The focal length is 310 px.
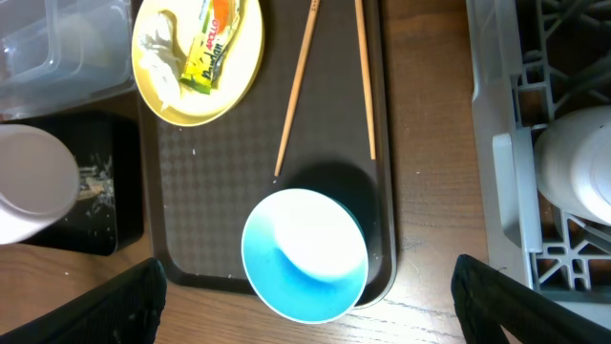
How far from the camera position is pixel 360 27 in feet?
0.924

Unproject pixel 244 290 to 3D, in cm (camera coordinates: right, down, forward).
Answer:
(-6.5, 13.4, 34.5)

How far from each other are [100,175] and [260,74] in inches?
11.26

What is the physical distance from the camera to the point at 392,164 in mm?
283

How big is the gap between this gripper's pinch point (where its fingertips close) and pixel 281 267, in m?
0.231

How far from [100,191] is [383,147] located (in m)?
0.398

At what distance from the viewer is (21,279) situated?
0.541 metres

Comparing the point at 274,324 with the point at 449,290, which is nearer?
the point at 449,290

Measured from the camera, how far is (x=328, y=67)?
0.980 ft

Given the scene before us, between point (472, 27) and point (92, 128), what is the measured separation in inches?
18.77

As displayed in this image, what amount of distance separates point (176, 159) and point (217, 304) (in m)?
0.183

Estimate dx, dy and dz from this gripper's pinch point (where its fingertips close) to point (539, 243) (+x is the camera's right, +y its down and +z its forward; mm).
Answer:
(120, 2, 60)

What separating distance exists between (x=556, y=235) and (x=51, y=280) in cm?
67.7

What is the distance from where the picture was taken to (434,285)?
274 mm

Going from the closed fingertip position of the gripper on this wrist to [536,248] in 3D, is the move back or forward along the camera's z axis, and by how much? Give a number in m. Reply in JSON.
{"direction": "forward", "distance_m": 0.059}

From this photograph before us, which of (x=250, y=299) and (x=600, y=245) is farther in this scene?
(x=250, y=299)

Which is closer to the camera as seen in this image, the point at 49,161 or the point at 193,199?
the point at 49,161

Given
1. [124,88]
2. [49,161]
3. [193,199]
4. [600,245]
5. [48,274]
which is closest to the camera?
[600,245]

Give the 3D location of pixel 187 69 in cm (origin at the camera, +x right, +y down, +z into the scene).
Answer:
(-13.0, -11.4, 34.8)

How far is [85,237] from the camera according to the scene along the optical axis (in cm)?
45.8

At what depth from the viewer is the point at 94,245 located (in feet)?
1.444

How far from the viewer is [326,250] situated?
1.004 ft

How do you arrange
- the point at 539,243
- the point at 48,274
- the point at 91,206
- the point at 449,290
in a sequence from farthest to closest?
1. the point at 48,274
2. the point at 91,206
3. the point at 449,290
4. the point at 539,243

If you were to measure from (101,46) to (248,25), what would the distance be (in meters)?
0.189

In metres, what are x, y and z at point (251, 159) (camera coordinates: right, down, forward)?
(-0.056, -0.013, 0.339)

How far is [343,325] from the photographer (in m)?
0.309

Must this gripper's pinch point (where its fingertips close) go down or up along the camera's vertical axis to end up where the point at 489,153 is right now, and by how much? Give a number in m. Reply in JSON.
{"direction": "up", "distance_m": 0.047}
